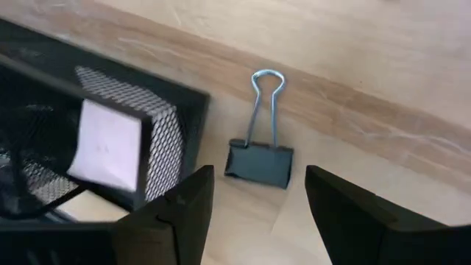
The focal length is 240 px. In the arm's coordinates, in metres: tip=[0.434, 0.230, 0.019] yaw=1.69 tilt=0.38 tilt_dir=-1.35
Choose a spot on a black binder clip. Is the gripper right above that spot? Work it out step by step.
Black binder clip: at (259, 162)
Spot straight below the gripper: (264, 165)
Offset right in the image ≈ -0.003 m
Offset up in the image ≈ 0.001 m
Image right, in the arm's axes = (cos(yaw), sin(yaw)) = (cos(1.69), sin(1.69)) = (-0.119, 0.993)
Image up, in the arm's axes = (-sin(yaw), cos(yaw)) = (-0.993, -0.119)
Move = offset right * image right + offset up * image up = -0.003 * (-0.119, 0.993) + 0.001 * (-0.993, -0.119) = (-0.001, -0.003) m
Target = tip + move = (0.434, 0.230) + (-0.001, -0.003) = (0.433, 0.227) m
Length of the move = sqrt((-0.001)^2 + (-0.003)^2) = 0.003 m
Lined up (within 0.02 m)? 0.003 < 0.02, so yes
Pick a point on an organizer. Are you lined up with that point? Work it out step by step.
Organizer: at (111, 140)
Spot straight below the gripper: (264, 165)
Offset right in the image ≈ -0.089 m
Offset up in the image ≈ 0.002 m
Image right, in the arm's axes = (cos(yaw), sin(yaw)) = (cos(1.69), sin(1.69)) = (-0.119, 0.993)
Image up, in the arm's axes = (-sin(yaw), cos(yaw)) = (-0.993, -0.119)
Move = offset right * image right + offset up * image up = -0.089 * (-0.119, 0.993) + 0.002 * (-0.993, -0.119) = (0.009, -0.089) m
Target = tip + move = (0.434, 0.230) + (0.009, -0.089) = (0.443, 0.141) m
Length of the move = sqrt(0.009^2 + (-0.089)^2) = 0.089 m
Lined up (within 0.02 m)? 0.089 >= 0.02, so no
